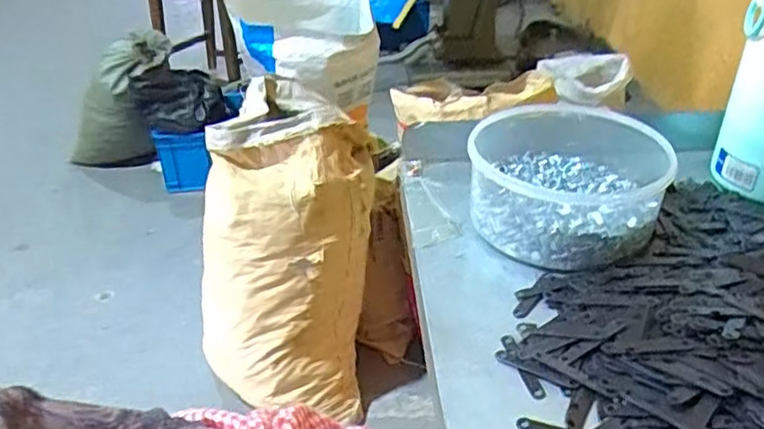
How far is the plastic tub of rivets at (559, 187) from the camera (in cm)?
52.7
